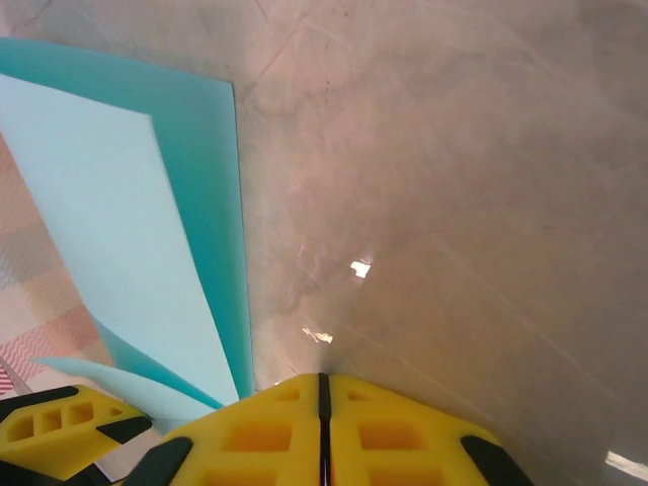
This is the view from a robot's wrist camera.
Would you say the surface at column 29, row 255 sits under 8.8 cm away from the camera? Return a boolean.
false
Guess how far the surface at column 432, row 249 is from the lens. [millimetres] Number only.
62
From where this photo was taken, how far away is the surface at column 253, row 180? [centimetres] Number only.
8.0
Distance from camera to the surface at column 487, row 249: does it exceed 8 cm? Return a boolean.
false
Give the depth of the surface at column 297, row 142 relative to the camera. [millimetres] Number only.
69
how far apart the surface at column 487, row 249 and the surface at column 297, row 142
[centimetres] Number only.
3.6
